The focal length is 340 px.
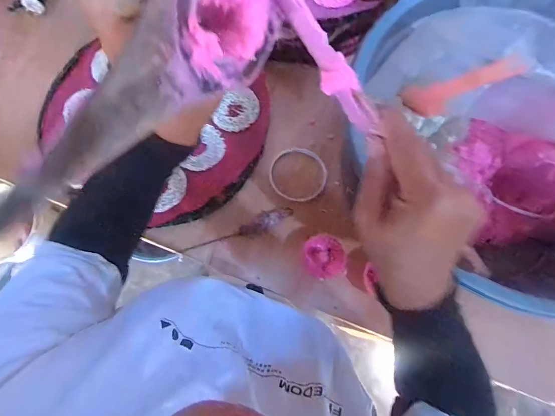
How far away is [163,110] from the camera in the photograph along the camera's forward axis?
17.6 cm

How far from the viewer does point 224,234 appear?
501mm

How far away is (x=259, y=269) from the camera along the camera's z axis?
0.498m

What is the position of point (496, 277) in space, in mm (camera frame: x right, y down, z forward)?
(306, 99, 513)

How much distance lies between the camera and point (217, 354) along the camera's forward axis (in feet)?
0.930

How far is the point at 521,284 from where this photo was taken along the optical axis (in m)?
0.482

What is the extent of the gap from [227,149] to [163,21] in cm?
35.7

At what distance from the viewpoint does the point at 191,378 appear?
25.3 cm

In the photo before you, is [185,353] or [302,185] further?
[302,185]

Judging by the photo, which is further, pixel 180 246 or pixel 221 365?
pixel 180 246

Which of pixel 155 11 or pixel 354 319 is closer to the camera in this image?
pixel 155 11

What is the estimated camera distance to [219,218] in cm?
50.3

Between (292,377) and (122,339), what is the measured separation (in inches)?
5.70

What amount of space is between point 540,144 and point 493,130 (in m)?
0.054

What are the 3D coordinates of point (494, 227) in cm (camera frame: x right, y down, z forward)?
(31.8, 2.9, 53.6)

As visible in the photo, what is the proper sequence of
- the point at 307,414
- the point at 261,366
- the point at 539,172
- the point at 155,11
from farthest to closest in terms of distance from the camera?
1. the point at 539,172
2. the point at 261,366
3. the point at 307,414
4. the point at 155,11

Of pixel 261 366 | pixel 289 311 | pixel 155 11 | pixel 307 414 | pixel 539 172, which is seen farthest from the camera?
pixel 539 172

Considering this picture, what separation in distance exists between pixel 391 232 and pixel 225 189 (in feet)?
1.044

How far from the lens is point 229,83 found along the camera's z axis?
0.198 meters

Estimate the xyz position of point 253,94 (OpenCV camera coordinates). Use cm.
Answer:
(-4.1, -18.3, 54.4)

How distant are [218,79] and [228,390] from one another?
0.735ft

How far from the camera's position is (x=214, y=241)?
499 millimetres

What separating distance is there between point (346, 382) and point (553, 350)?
364 millimetres
